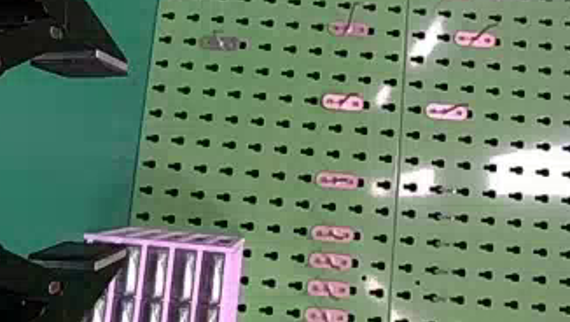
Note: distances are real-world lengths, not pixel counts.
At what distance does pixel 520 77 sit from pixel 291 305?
2.016 ft

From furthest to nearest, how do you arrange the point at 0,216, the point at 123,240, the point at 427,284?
the point at 427,284, the point at 123,240, the point at 0,216

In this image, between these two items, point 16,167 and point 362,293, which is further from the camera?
point 362,293

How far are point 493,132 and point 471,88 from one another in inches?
3.93

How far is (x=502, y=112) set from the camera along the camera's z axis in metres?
0.716

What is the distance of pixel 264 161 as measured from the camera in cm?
71.5

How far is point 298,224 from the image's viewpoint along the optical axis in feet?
2.305

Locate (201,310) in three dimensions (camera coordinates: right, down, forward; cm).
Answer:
(-12.1, 21.7, 54.8)

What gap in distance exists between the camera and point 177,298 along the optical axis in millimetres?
547

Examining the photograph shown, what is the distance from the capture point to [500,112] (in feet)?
2.349

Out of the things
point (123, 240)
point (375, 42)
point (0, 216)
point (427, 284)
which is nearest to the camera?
point (0, 216)

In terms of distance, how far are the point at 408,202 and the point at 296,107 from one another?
0.275 m

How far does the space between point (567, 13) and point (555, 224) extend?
41.6cm

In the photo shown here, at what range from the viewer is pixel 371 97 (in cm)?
72.4

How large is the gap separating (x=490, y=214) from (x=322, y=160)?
327mm

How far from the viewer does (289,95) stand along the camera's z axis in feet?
2.387

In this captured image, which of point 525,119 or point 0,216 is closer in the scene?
point 0,216

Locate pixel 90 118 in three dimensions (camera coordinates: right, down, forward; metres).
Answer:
(-0.286, -0.063, 0.550)

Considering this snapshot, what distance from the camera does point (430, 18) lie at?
73.8 cm

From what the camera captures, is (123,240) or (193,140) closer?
(123,240)

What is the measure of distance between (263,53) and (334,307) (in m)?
0.497

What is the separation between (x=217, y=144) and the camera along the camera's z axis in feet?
2.361

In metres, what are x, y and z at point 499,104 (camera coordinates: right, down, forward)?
(0.411, -0.109, 0.718)
